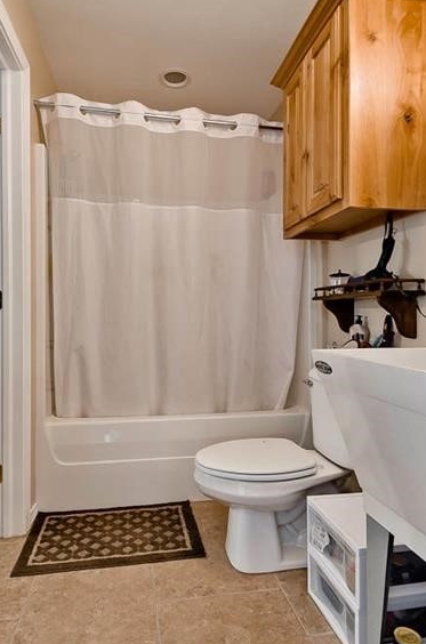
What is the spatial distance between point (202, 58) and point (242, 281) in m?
1.20

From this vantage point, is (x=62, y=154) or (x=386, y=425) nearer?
(x=386, y=425)

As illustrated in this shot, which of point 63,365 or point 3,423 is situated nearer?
point 3,423

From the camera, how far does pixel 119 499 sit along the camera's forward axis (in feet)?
6.66

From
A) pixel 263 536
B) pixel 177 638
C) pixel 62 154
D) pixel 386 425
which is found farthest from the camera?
pixel 62 154

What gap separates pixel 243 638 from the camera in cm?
128

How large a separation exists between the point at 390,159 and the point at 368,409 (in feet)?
3.13

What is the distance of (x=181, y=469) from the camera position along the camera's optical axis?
2098 mm

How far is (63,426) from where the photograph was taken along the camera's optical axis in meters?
1.97

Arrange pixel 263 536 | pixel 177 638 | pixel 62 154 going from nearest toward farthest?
pixel 177 638
pixel 263 536
pixel 62 154

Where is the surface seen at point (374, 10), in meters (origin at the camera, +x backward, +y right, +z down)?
(-1.38, 0.53, -1.04)

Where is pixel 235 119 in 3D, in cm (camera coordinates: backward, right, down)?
(-215, 12, -107)

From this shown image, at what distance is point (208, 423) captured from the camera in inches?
84.4

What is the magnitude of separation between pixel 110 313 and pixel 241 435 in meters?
0.92

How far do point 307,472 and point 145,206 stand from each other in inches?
56.5

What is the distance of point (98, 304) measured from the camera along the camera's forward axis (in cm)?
207

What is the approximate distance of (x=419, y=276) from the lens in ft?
4.90

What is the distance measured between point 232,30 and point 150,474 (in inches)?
86.3

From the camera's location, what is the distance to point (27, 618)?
131 cm

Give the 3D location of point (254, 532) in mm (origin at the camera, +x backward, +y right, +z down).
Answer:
(-1607, 148, 788)

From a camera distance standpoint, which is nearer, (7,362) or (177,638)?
(177,638)

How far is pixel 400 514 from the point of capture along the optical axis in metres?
0.91

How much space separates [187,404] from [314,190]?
1.23 m
